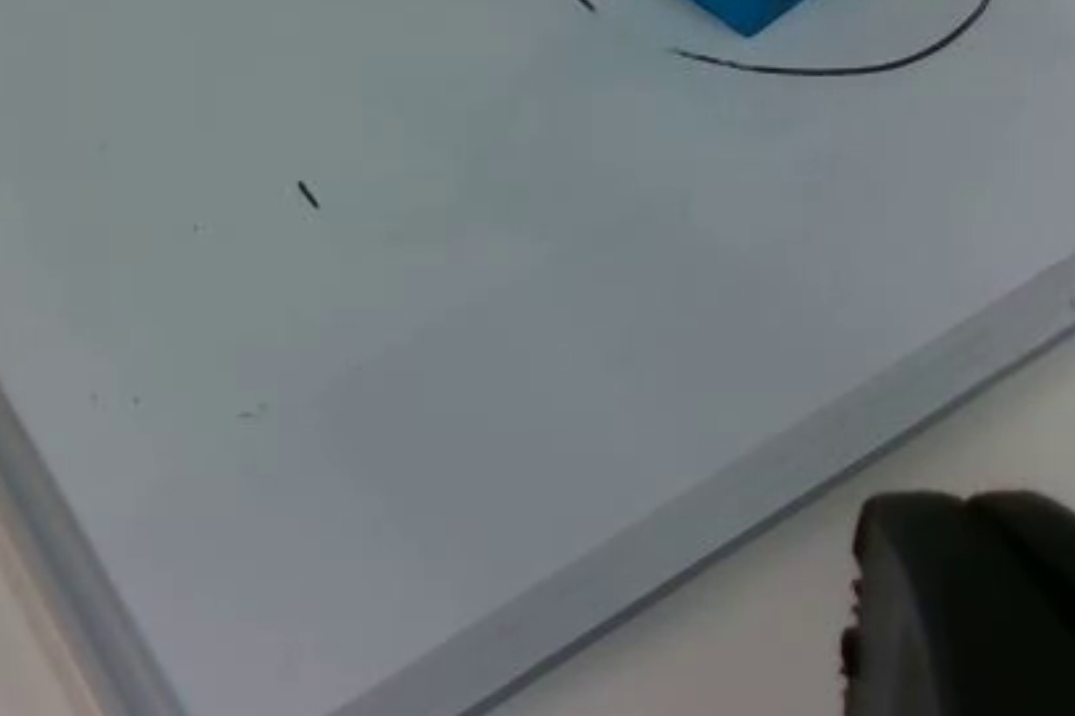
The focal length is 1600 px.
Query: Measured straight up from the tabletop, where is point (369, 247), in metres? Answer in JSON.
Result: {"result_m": 0.000}
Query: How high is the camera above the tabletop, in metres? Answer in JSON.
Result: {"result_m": 0.377}
